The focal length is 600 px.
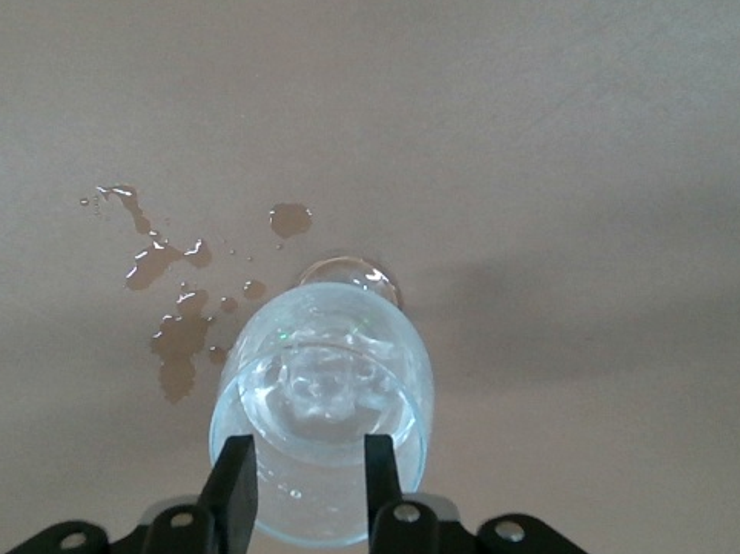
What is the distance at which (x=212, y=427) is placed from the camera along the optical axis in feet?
0.621

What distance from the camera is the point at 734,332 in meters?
0.371

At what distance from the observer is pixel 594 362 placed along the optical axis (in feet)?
1.230

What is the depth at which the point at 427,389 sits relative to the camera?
19.8cm

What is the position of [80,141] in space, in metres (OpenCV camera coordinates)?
(-0.179, -0.083, 0.355)

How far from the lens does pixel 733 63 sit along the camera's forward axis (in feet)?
1.139

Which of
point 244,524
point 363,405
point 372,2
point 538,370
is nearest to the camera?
point 244,524

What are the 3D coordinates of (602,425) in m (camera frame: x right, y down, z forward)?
(0.146, 0.093, 0.381)

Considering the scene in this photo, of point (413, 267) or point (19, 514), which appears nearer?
point (413, 267)

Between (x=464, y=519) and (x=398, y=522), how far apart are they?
301 mm

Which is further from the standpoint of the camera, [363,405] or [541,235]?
[541,235]

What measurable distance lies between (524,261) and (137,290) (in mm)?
241

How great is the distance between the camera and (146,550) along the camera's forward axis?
0.107 metres

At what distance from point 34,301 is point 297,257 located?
0.172 meters

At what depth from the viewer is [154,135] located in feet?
1.163

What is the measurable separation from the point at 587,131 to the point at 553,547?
0.297 meters

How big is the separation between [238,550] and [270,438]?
0.194ft

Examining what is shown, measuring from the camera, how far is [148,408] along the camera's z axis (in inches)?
14.98

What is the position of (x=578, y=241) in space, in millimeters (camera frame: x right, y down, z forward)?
(126, -22, 363)

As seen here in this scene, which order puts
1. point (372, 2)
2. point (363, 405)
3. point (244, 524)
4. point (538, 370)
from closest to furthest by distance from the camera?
point (244, 524)
point (363, 405)
point (372, 2)
point (538, 370)

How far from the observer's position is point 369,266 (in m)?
0.366
